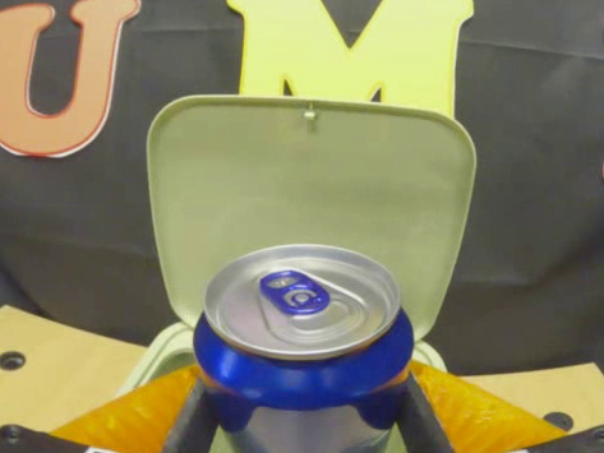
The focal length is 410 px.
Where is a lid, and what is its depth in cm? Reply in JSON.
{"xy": [284, 170], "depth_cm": 22.8}
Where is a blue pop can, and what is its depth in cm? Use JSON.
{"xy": [305, 340], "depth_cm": 9.7}
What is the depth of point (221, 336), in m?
0.100
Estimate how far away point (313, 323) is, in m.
0.103
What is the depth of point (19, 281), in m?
0.614
